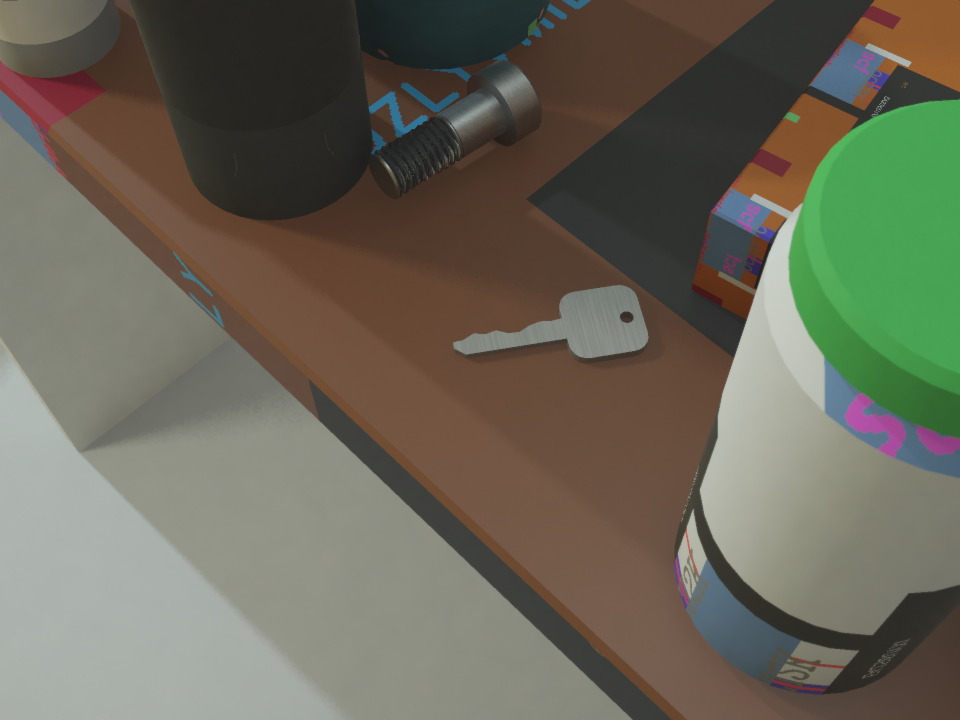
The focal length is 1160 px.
- the bolt near (461, 129) distance to camera (inches): 14
- viewer distance to the key near (576, 327) (inches): 13
- more distant of pixel (940, 317) / pixel (303, 453): pixel (303, 453)
- pixel (595, 226) depth value (inches): 14
- estimated depth of pixel (879, 292) (inches): 7
- lens-to-pixel (373, 452) distance (inches): 13
